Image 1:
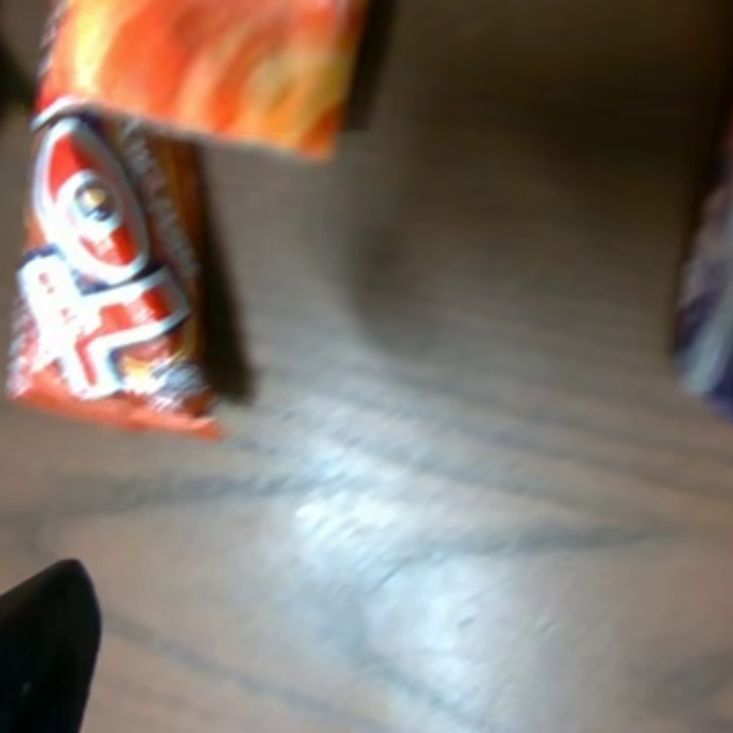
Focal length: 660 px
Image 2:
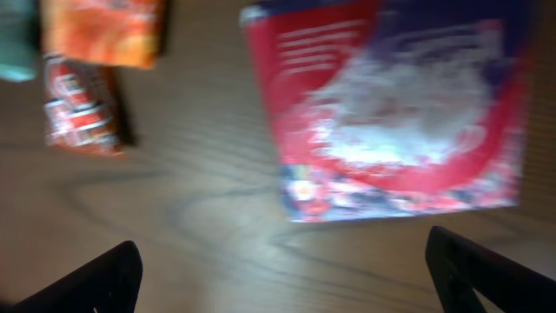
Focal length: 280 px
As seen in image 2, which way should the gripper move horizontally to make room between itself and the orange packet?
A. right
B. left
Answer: A
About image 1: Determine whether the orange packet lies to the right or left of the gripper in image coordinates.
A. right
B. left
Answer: B
